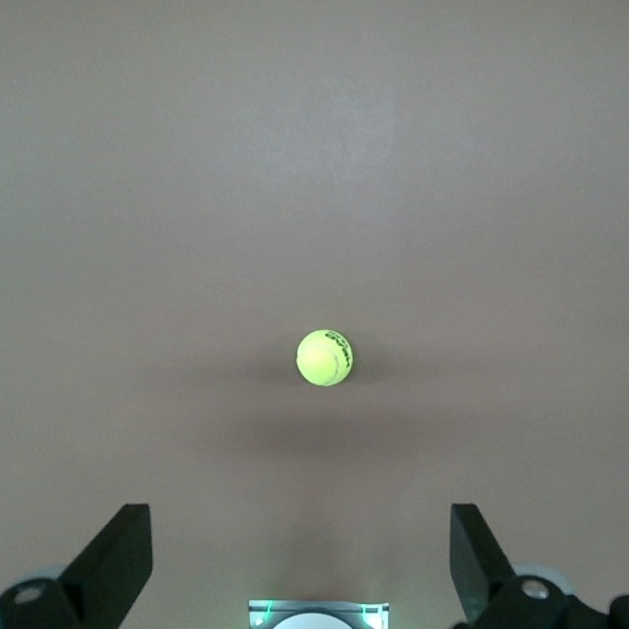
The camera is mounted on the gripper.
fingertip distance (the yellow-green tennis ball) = 41.7 cm.
